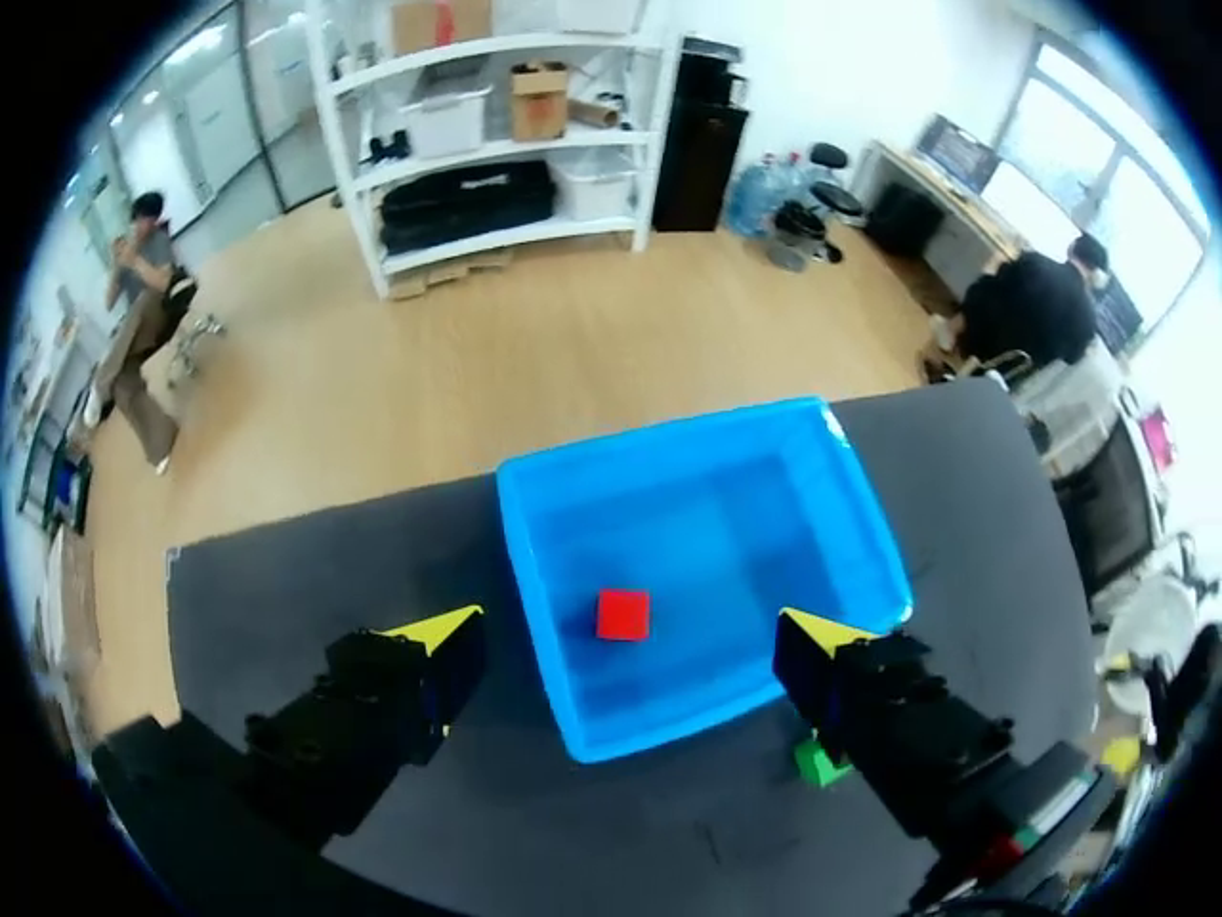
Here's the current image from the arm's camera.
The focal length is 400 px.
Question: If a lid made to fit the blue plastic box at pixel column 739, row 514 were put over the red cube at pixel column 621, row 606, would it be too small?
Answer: no

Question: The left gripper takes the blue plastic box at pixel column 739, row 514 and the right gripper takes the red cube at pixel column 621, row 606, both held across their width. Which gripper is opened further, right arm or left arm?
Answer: left arm

